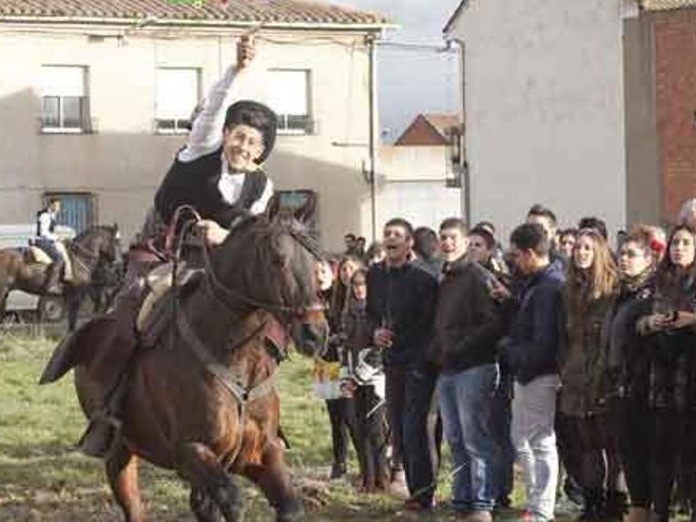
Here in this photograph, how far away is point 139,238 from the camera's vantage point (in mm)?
10847

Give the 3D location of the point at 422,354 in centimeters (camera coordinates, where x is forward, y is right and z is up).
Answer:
(1184, 49, -62)

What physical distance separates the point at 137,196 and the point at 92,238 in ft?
39.6

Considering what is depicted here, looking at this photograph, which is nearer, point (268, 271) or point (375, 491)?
point (268, 271)

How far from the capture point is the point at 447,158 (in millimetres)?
47521

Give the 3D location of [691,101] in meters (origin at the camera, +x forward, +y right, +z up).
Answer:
(35.34, 6.80, 3.15)

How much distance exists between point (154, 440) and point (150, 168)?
33.5 metres

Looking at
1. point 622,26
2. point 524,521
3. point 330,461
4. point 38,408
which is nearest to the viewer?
point 524,521

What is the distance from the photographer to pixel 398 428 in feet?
40.0

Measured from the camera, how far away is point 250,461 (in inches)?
367

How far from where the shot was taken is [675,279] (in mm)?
10425

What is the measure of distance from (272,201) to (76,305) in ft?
71.4

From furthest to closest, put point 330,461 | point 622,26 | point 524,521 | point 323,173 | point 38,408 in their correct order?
point 323,173, point 622,26, point 38,408, point 330,461, point 524,521

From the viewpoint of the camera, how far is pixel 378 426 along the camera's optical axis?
504 inches

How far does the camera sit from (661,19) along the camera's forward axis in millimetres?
35864

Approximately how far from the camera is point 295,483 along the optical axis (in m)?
12.8

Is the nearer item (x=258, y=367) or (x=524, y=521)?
(x=258, y=367)

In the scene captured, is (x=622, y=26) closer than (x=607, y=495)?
No

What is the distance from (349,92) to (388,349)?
33.4 m

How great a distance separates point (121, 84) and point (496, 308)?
3241 centimetres

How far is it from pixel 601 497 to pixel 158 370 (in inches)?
127

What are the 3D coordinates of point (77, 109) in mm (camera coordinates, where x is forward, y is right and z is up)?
(42302, -6448, 3620)

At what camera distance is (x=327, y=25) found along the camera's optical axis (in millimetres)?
44560
